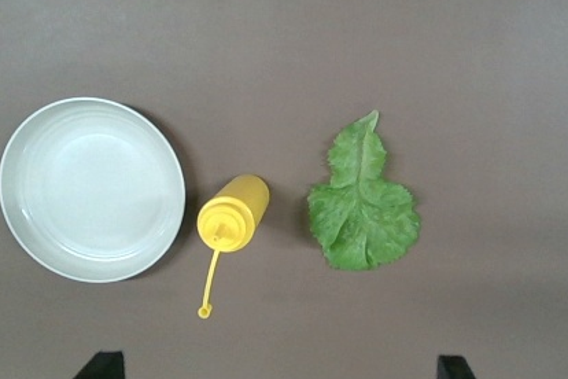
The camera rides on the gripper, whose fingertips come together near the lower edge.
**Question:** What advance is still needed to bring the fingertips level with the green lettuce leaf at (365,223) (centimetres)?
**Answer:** Something like 40.0 cm.

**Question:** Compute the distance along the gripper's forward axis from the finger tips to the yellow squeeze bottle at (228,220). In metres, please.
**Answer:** That'd be 0.265 m.

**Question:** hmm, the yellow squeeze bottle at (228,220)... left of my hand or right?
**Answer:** Pretty sure it's left.

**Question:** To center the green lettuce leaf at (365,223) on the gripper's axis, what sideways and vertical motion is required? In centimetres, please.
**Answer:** You'd move 6.1 cm right and 3.9 cm down.

